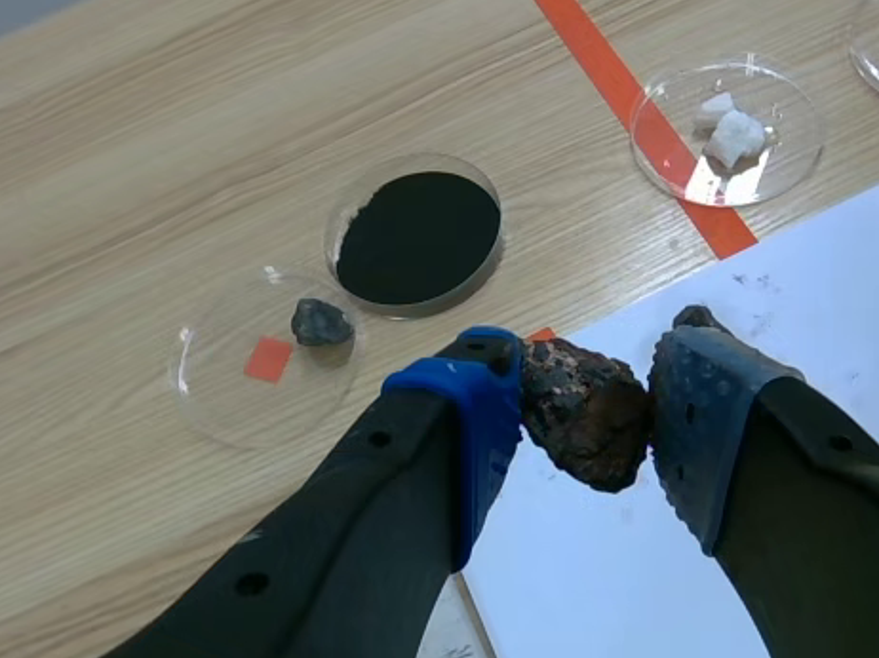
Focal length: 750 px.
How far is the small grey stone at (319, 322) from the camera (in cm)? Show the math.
Physical span ≈ 2.6 cm
Endpoints: (292, 322), (349, 322)
Span in pixels = 349 - 292 = 57 px
Depth = focal length × physical span / span in pixels = 750 × 2.6 / 57 = 34.2 cm
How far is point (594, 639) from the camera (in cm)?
27.9
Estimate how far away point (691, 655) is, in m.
0.271
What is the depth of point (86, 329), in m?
0.384
